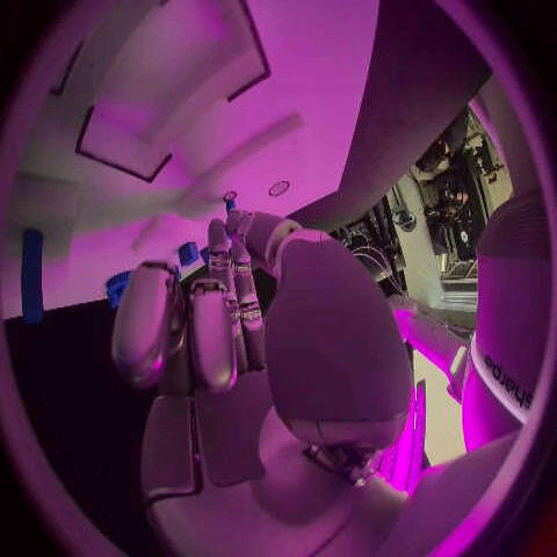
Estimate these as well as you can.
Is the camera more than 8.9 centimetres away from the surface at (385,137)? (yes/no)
Yes.
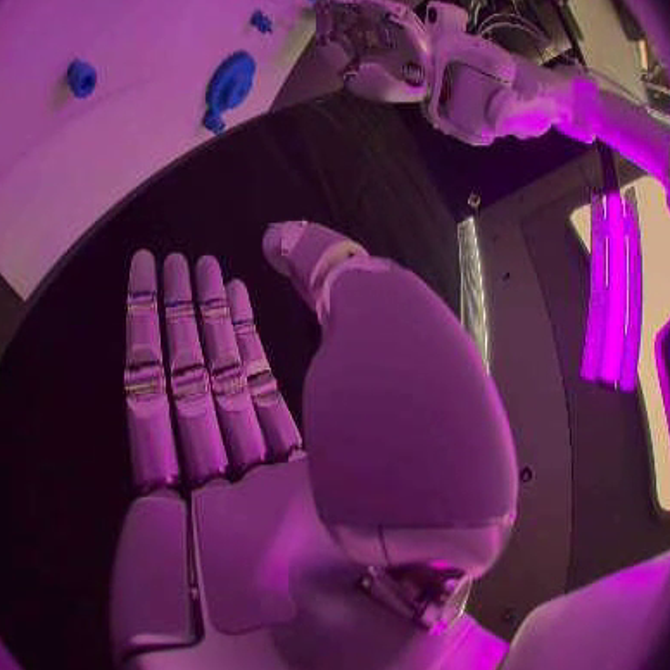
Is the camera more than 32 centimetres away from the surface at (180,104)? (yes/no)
No.
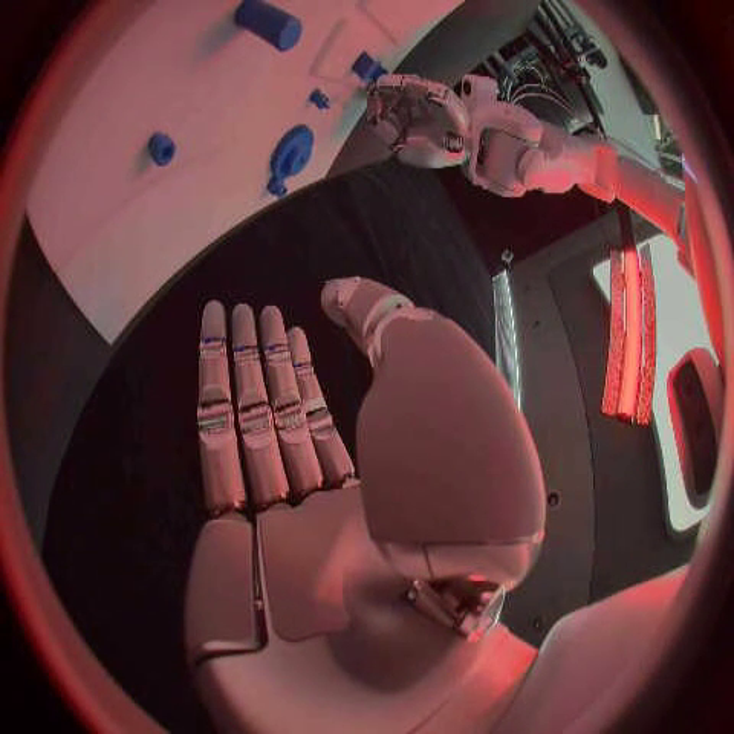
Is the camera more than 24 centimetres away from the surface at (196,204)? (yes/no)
No.
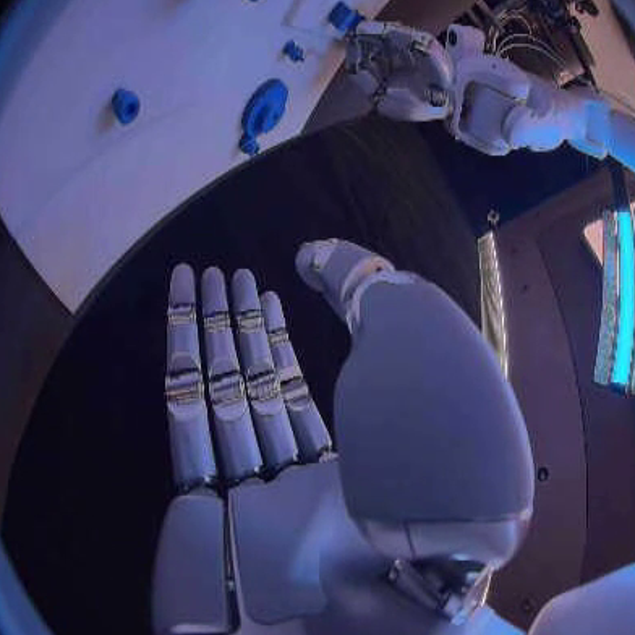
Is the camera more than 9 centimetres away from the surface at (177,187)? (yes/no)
Yes.
